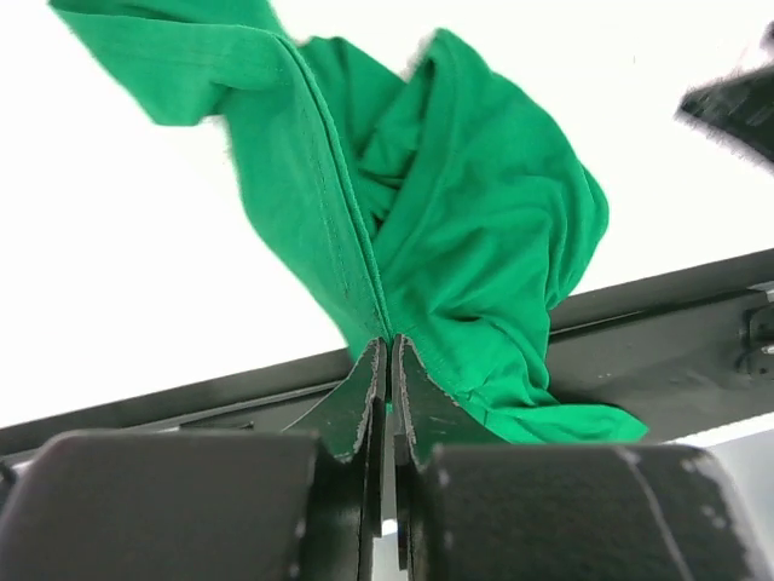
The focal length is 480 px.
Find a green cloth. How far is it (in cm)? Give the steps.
Location: (437, 212)
Edges: (290, 268), (504, 80)
Size in the image = √((504 − 290)² + (268 − 80)²) = 285 px
Physical size ≈ 19.1 cm
Distance = focal length × physical size / size in the image = 480 × 19.1 / 285 = 32.2 cm
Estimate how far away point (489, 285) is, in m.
0.309
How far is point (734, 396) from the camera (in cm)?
41.2
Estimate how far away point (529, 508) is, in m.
0.031
